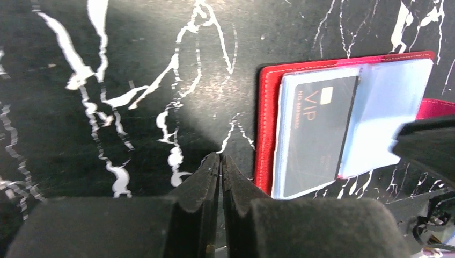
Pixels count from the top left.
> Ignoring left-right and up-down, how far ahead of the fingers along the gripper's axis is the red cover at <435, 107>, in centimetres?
~6.5 centimetres
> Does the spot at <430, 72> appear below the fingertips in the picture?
No
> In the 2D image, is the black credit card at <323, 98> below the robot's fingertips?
No
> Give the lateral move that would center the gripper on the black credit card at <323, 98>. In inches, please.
Right by 2.6 inches
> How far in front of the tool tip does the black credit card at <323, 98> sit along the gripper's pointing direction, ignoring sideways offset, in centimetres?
~2.9 centimetres
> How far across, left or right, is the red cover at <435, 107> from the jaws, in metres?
Right by 0.191 metres
